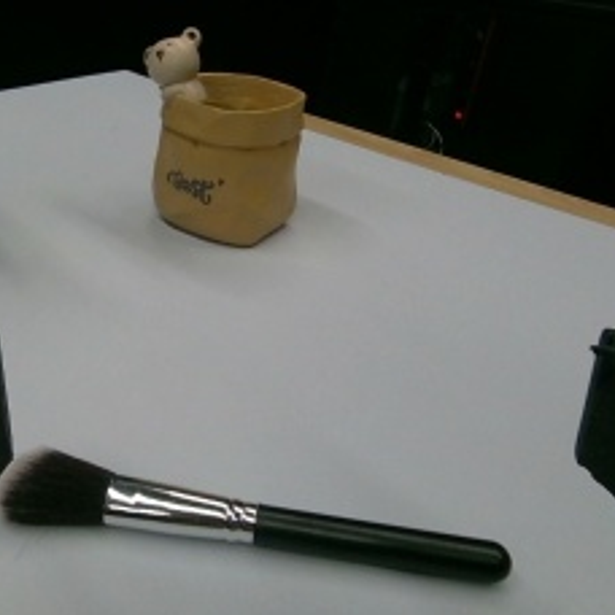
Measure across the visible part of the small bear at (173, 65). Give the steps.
Physical size ≈ 2.6 cm
Edges: (147, 67), (198, 64)
Size in pixels = √((198 − 147)² + (67 − 64)²) = 51 px
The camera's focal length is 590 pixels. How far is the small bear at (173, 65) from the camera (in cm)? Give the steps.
Depth = focal length × physical size / size in pixels = 590 × 2.6 / 51 = 30.1 cm
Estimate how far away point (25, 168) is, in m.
0.414
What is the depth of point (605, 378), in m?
0.077
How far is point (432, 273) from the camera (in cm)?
32.1
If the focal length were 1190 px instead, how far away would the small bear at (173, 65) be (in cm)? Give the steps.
Depth = focal length × physical size / size in pixels = 1190 × 2.6 / 51 = 60.7 cm
